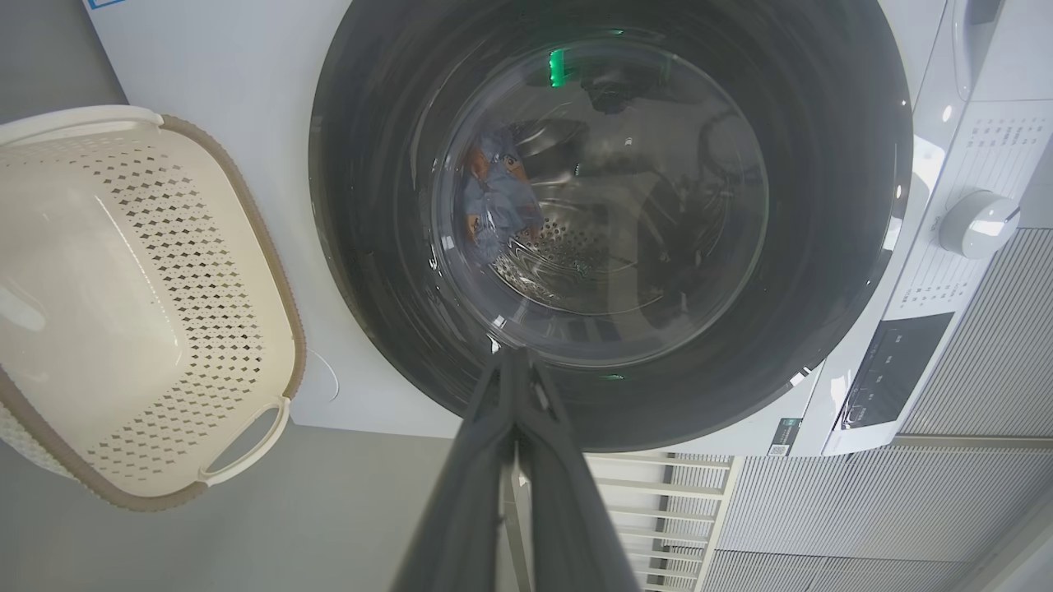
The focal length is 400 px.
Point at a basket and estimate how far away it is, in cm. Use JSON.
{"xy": [151, 334], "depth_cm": 40.1}
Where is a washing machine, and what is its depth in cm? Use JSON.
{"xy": [674, 191], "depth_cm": 35.2}
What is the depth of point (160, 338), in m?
0.408
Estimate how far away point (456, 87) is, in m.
0.310
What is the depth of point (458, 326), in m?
0.394
